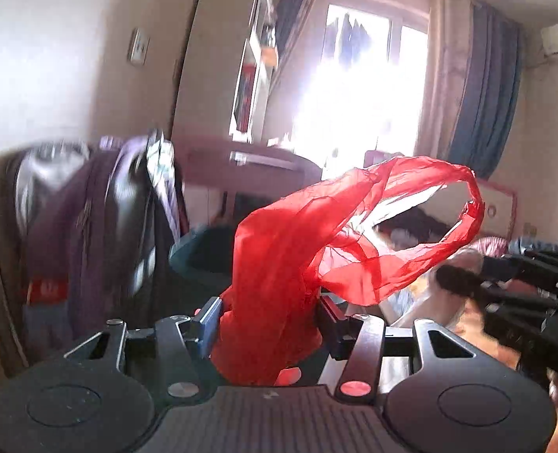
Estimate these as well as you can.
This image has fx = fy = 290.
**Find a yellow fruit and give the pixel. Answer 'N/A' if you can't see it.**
N/A

**Where in the image can you see a bunched red plastic bag? Answer 'N/A' if you can't see it.**
<285, 270>

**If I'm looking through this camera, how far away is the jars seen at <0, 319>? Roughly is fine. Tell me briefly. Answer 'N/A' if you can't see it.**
N/A

